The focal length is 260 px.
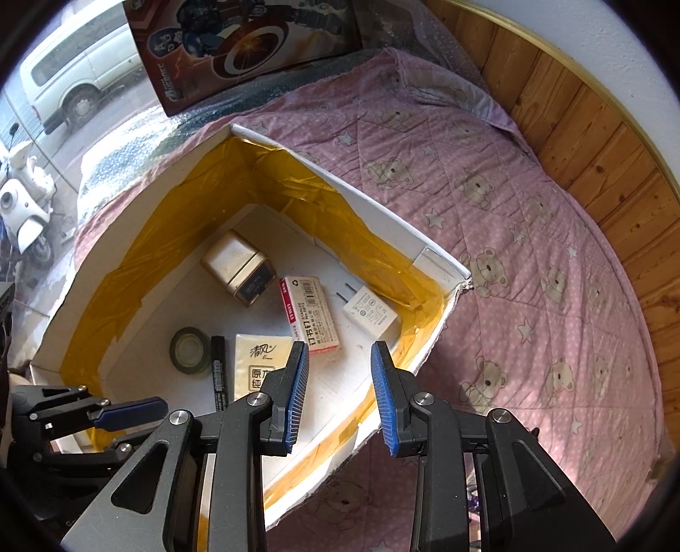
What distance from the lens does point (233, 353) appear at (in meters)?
0.241

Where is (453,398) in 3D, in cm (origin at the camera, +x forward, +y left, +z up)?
(23.2, -12.0, -12.0)

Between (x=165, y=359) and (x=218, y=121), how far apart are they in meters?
0.356

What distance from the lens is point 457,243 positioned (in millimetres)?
295

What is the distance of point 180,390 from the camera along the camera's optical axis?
22.3 cm

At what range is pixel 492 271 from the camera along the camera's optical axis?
0.929 feet

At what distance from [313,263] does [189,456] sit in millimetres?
234

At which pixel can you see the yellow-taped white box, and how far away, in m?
(340,189), 0.170 m

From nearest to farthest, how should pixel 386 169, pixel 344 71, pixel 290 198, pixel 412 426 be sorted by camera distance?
pixel 412 426, pixel 290 198, pixel 386 169, pixel 344 71

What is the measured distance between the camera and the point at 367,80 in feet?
1.305

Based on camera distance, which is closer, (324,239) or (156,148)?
(324,239)

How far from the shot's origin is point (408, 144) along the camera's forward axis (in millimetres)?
353

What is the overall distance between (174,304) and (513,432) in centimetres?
30.1

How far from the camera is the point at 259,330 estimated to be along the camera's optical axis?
0.827ft

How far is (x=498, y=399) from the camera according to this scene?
0.230 meters

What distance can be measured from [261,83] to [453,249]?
1.544ft

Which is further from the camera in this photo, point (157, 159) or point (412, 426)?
point (157, 159)

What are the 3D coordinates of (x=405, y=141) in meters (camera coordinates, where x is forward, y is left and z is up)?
(0.355, -0.105, 0.216)

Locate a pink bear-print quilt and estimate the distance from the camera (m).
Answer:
[531,221], 0.315 m
